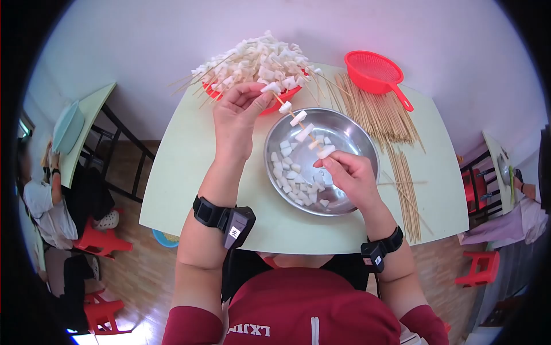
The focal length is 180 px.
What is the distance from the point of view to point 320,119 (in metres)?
0.339

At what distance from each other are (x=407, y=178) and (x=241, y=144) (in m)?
0.414

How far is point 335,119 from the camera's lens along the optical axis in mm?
347

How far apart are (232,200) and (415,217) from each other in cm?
42.3

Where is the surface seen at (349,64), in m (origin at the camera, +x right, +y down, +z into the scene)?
(0.189, -0.304, 0.424)

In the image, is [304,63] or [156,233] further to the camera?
[156,233]

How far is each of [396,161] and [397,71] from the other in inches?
11.35

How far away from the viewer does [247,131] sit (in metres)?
0.228

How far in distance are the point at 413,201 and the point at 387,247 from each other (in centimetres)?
18.8

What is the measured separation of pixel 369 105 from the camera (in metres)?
0.450

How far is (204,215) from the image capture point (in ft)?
0.749

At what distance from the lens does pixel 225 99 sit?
8.80 inches

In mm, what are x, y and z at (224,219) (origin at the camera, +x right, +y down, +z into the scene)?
(-87, 73, 239)

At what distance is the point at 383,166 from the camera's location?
39.6cm

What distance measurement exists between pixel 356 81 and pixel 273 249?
490mm

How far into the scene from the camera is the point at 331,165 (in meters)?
0.251

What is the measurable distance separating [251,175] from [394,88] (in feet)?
1.390

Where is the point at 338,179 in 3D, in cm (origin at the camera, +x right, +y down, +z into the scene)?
(7.8, 1.6, 25.0)

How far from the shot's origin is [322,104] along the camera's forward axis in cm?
47.0
